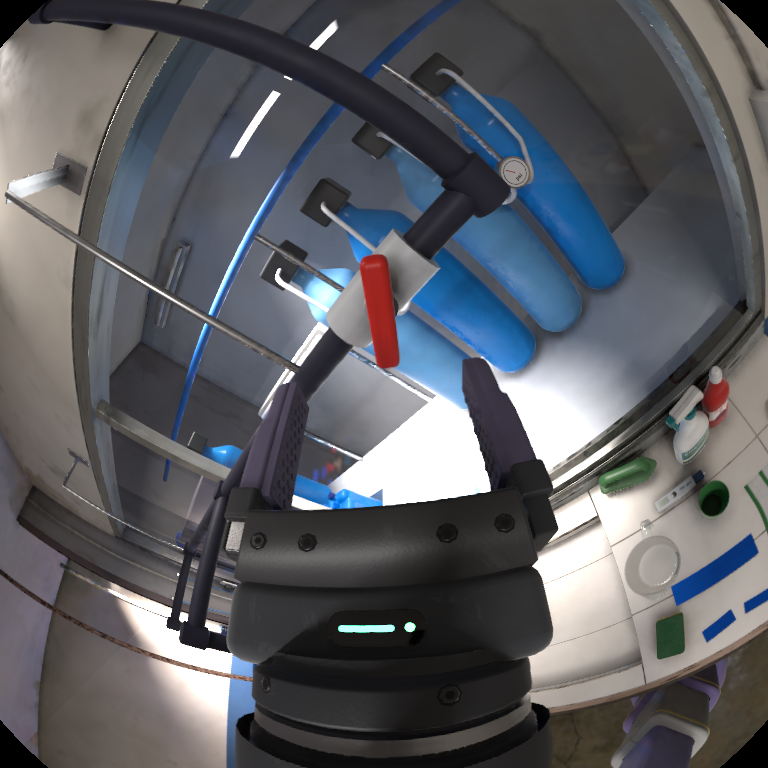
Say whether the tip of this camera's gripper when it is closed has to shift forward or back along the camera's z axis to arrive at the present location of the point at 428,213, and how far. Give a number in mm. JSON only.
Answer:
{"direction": "forward", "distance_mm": 43}

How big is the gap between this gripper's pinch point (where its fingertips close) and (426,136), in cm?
14.5

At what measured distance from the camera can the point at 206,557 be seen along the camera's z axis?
0.310m

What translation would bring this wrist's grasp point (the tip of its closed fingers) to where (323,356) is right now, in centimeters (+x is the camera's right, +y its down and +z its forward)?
(-4.6, -2.2, 10.5)

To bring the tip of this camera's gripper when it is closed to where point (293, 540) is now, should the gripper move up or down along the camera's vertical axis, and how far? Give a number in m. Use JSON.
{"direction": "down", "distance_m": 0.036}

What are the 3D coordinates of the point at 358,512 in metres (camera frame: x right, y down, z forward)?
(-0.006, 0.030, 0.067)

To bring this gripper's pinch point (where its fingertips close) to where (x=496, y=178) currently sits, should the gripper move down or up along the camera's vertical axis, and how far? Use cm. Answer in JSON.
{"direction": "up", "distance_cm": 12.6}

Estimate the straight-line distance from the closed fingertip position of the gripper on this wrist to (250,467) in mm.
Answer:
63

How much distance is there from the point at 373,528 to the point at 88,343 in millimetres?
568

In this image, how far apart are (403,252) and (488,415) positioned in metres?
0.124

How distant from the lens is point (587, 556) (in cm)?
60.2

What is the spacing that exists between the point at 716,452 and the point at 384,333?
814 millimetres

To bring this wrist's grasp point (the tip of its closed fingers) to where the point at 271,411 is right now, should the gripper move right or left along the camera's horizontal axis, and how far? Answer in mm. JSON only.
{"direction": "left", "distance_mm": 43}

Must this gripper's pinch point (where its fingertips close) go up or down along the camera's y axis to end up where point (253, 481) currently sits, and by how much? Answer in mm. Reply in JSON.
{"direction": "down", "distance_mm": 31}

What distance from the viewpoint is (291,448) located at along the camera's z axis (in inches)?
4.31

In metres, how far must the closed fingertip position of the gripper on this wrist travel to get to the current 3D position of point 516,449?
0.064

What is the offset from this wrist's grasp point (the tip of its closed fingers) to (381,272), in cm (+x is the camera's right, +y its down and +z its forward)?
(0.0, -6.0, 2.7)

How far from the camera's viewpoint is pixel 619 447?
57.8 cm

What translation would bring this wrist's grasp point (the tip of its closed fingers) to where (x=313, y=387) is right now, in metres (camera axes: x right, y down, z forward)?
(-0.059, 0.003, 0.126)

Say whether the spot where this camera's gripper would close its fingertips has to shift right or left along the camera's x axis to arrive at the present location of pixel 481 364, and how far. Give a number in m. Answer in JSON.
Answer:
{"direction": "right", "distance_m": 0.039}
